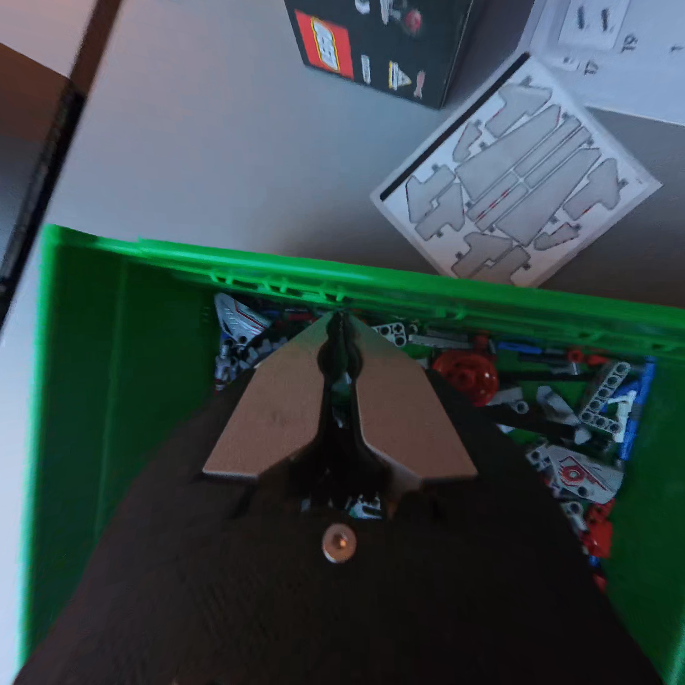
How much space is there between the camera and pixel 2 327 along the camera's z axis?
0.228 m

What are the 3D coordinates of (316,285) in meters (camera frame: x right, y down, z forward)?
(-0.010, -0.021, 0.108)

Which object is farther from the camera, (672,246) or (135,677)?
(672,246)

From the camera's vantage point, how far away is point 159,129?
195mm

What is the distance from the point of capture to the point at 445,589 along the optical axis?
0.045 metres

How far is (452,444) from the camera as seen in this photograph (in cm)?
7.1

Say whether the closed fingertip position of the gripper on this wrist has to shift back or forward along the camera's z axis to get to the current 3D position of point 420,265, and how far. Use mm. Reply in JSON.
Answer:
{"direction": "forward", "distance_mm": 29}

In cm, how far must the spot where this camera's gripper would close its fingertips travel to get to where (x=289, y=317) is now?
4.6

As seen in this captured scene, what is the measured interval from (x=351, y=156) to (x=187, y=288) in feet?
0.420

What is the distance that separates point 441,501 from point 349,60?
0.711 feet

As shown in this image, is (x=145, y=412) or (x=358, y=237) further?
(x=358, y=237)

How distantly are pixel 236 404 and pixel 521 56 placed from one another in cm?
23.8

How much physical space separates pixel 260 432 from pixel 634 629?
230 mm

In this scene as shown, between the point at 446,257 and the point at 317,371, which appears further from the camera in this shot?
the point at 446,257

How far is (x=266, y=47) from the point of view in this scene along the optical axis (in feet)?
0.596

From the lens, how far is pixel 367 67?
0.161 meters

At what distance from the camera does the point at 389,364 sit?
9.8 cm

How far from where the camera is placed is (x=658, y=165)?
0.522 ft

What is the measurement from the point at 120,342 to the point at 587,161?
261 millimetres

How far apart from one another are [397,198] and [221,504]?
18.2 cm

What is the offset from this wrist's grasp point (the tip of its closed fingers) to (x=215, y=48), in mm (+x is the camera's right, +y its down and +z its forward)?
(-82, -175, 34)

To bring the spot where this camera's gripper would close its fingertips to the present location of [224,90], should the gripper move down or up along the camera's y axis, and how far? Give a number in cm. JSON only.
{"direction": "up", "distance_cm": 14.9}

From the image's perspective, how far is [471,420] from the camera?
7.8cm

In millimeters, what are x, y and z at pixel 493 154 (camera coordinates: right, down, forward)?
(89, -111, 170)

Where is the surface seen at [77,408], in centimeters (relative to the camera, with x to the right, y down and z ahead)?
(-10.6, 2.6, 11.5)

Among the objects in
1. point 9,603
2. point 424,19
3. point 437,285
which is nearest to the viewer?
point 437,285

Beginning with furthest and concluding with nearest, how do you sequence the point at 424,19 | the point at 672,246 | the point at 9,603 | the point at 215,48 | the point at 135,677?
1. the point at 9,603
2. the point at 215,48
3. the point at 672,246
4. the point at 424,19
5. the point at 135,677
